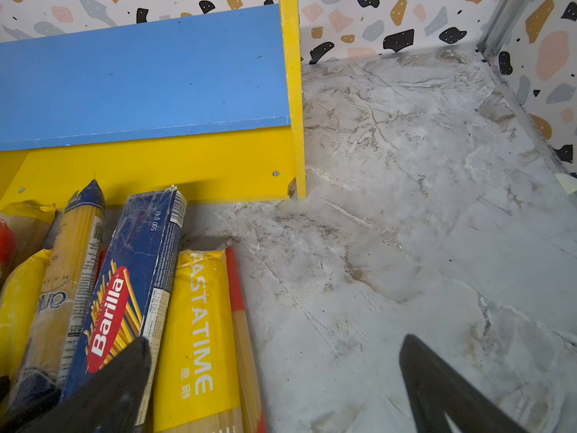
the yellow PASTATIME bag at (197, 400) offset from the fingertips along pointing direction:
0.058 m.
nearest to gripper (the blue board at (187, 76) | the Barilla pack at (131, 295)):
The Barilla pack.
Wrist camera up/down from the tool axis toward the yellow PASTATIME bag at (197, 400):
Down.
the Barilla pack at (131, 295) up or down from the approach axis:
Down.
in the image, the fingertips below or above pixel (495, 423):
Above.
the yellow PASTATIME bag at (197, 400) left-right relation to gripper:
Left.
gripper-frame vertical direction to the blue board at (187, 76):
Up.
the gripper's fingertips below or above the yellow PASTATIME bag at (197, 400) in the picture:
Above.
